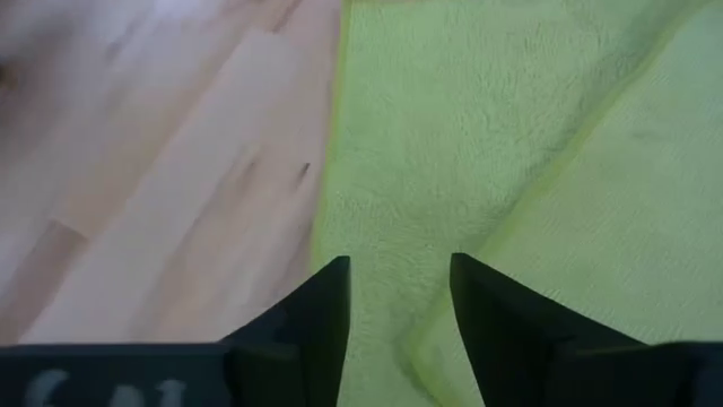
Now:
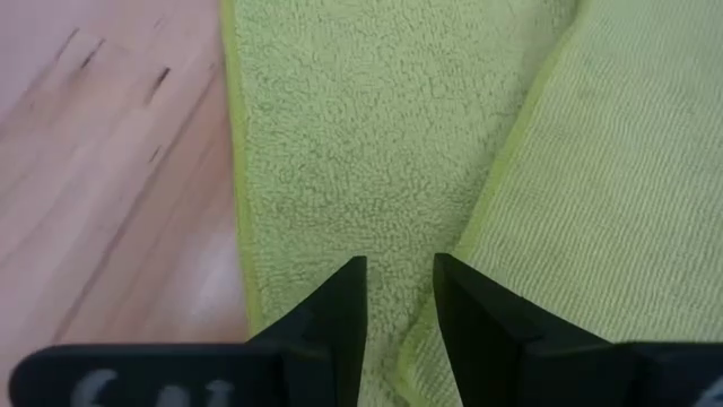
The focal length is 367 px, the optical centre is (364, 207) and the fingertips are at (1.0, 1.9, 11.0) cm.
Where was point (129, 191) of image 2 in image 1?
[284, 256]
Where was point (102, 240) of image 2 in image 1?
[265, 294]
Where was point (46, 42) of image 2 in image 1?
[228, 153]
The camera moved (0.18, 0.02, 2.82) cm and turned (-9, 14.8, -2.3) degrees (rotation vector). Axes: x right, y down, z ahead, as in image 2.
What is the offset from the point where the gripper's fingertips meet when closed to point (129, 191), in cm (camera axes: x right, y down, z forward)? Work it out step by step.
Same point in image 1: (284, 256)
Lens distortion: small
Without the rotation = (284, 256) rotated by (9, -14.8, 2.3) degrees = (176, 194)
Shift in x = 176 - 129 = 47 px
Pixels from centre = 176 - 364 = -188 px
Depth = (focal length * move right - pixels from centre * move ahead) / shift = (367 * 0.18 - (-188) * 2.82) / 47 = (66.06 - (-530.16)) / 47 = 596.22 / 47 = 12.7 cm
Right of the camera = (x - centre x) * depth / focal length = (129 - 364) * 12.7 / 367 = -8.1 cm
Down from the camera = (y - centre y) * depth / focal length = (191 - 207) * 12.7 / 367 = -0.6 cm
Offset = (right, down, depth) - fingertips = (-8.1, -0.6, 12.7) - (1.0, 1.9, 11.0) = (-9.1, -2.5, 1.7) cm
If I closed now, would that point be between the fingertips? no
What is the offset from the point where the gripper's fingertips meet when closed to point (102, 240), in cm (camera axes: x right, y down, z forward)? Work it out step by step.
Same point in image 1: (265, 294)
Lens distortion: too large to triangulate
Estimated depth: about 11.7 cm
Right of the camera: about -8.5 cm
Down from the camera: about 1.1 cm
Offset = (right, down, depth) - fingertips = (-8.5, 1.1, 11.7) - (1.0, 1.9, 11.0) = (-9.5, -0.8, 0.7) cm
If I closed now, would that point be between the fingertips? no
